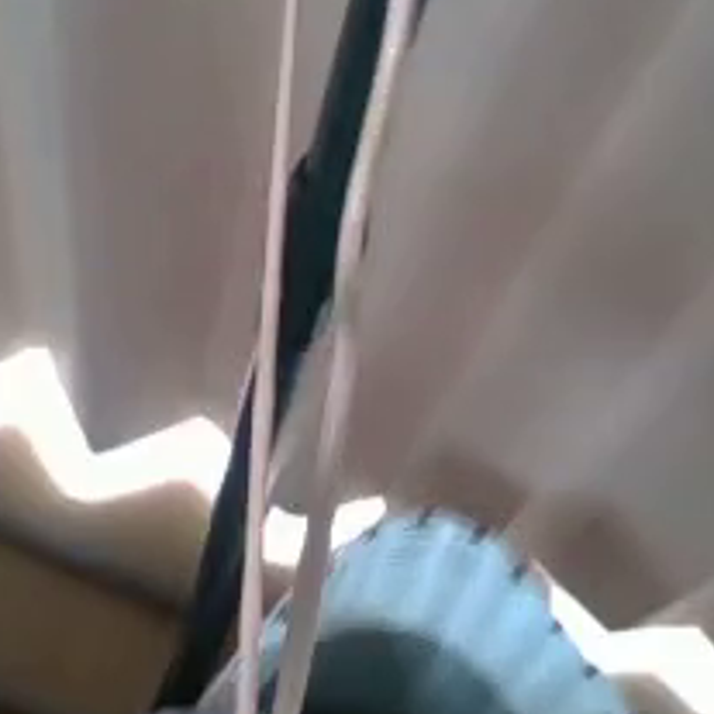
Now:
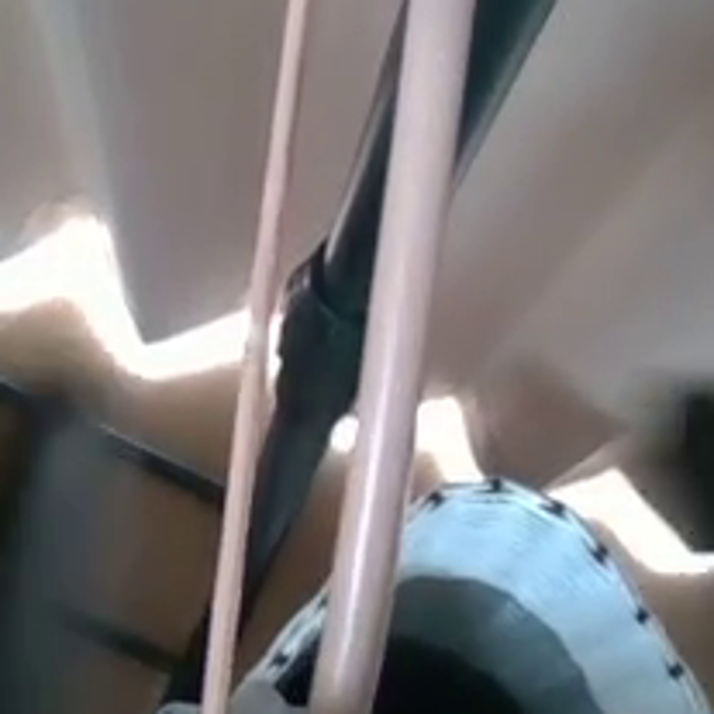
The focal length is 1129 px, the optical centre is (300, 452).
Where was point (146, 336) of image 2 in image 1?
[95, 447]
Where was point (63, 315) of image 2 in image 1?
[10, 444]
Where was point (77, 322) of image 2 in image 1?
[23, 450]
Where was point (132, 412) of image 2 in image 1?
[78, 531]
